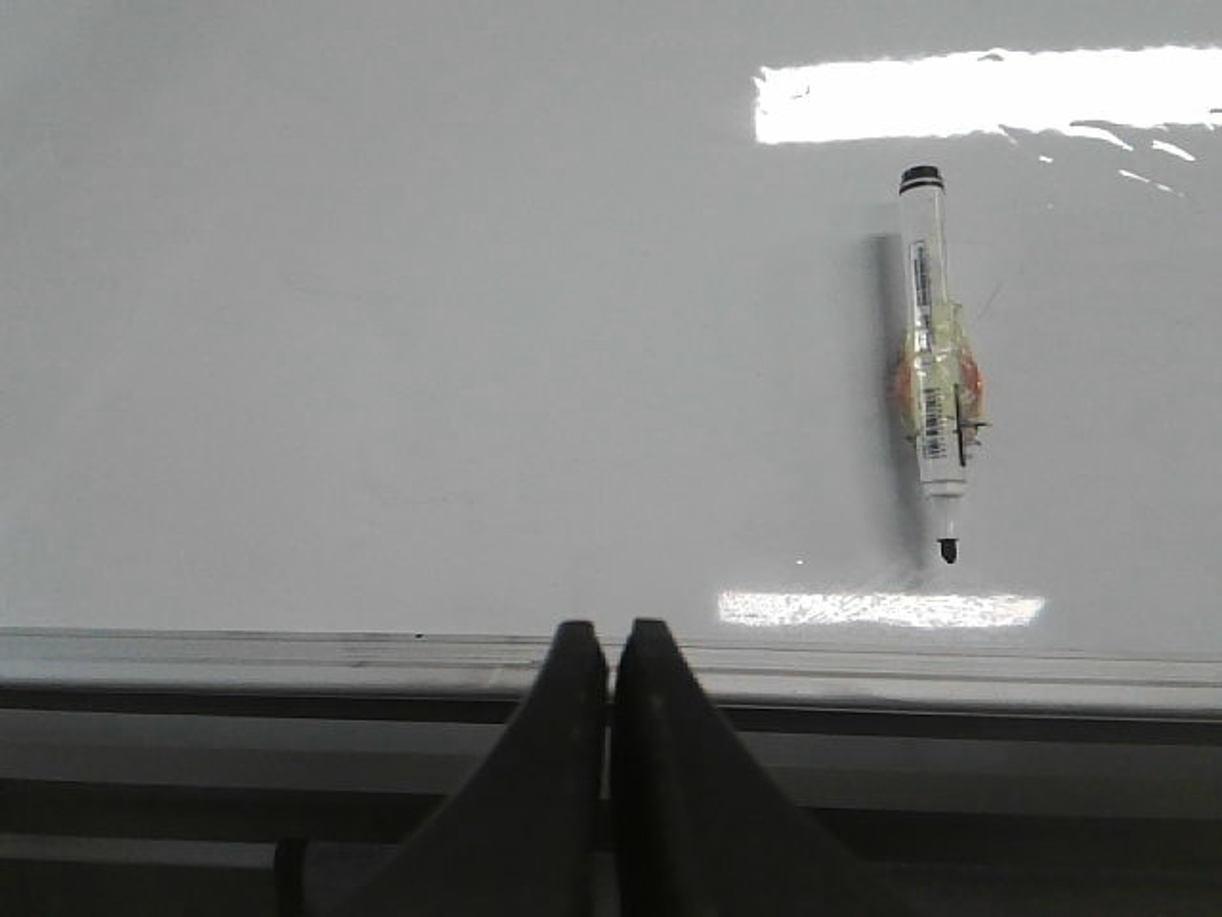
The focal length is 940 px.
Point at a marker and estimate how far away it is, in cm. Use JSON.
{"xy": [940, 390], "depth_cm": 31.1}
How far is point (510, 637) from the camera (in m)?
0.320
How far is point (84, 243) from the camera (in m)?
0.370
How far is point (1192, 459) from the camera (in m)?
0.326
